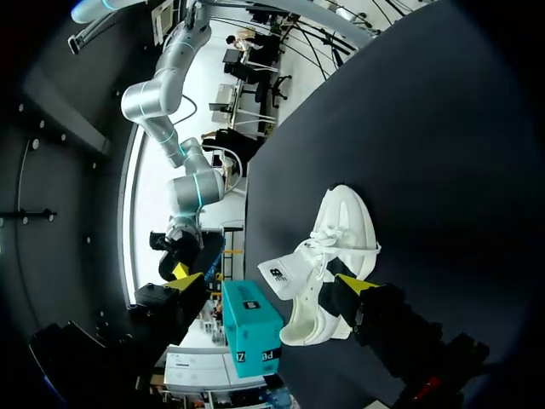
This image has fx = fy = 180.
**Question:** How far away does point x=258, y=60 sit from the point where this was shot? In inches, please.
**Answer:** 121.0 in

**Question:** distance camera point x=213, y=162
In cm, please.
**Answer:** 302.2 cm

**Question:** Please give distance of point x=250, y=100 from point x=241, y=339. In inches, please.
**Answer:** 162.1 in

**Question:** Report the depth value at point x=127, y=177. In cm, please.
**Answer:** 237.6 cm

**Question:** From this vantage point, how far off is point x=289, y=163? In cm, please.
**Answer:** 56.4 cm

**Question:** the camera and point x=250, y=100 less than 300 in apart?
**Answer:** yes

